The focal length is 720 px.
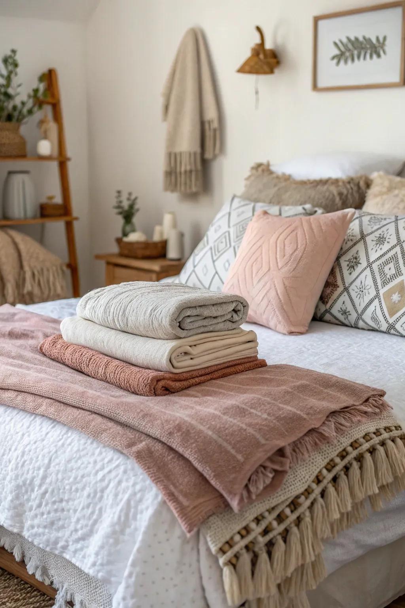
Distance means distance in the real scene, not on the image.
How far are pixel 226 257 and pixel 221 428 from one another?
3.96ft

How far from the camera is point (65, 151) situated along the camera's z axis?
3762 millimetres

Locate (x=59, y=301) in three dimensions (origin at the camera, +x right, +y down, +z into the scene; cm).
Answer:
(-50, -1, 250)

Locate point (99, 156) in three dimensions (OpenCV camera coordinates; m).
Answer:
(-0.58, -0.82, 4.03)

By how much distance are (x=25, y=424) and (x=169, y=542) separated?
451 millimetres

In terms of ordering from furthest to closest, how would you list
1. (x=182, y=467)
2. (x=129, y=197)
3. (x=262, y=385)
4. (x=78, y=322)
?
(x=129, y=197) → (x=78, y=322) → (x=262, y=385) → (x=182, y=467)

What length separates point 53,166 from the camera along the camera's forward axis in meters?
3.92

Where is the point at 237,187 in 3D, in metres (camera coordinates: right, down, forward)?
(0.16, -0.54, 3.34)

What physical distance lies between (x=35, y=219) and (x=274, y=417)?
2.63 m

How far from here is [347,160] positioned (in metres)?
2.62

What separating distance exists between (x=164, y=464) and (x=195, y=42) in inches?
103

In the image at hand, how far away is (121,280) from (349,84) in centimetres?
137

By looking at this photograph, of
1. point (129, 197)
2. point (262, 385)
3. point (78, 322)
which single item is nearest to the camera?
point (262, 385)

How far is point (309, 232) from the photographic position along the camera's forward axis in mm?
2090

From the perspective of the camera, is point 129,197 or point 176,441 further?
point 129,197

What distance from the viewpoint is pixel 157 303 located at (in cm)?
152

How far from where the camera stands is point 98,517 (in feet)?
4.04

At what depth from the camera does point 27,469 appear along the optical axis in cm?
136

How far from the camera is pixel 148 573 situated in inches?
44.1

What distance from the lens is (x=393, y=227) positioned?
2.06m

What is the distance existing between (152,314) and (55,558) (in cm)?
51

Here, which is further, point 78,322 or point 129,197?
point 129,197

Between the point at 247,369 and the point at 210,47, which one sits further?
the point at 210,47
